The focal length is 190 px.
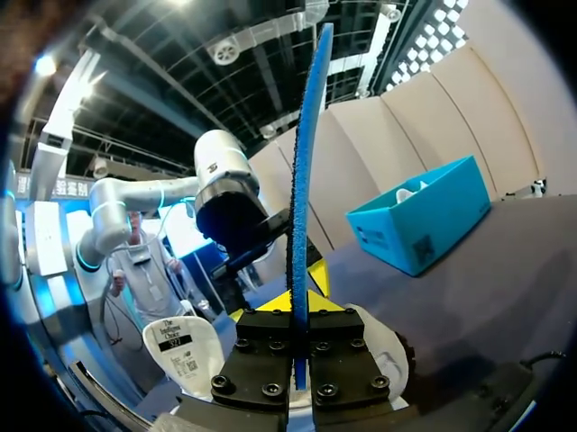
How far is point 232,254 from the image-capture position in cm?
22.8

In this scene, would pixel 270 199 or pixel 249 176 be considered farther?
pixel 270 199

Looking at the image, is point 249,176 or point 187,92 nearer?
point 249,176

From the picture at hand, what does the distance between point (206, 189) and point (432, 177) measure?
612 mm

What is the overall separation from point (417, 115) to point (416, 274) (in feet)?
7.283

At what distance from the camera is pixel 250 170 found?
0.282 m

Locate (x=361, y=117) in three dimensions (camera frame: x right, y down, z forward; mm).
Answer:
(641, -1100, 1719)

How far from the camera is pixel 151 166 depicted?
425.0 cm

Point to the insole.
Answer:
[305,180]

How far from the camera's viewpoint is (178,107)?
315.8cm

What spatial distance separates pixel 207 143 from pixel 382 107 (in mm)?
2210

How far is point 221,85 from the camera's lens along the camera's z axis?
3.289 m

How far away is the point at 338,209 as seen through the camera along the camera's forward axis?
1.823 m

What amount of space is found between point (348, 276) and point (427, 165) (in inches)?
78.86

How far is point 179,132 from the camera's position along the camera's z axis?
3914mm

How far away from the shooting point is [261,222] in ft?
0.729

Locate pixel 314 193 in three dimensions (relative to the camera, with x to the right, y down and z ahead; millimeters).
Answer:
(129, -283, 1876)

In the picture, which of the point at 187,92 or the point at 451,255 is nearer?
the point at 451,255
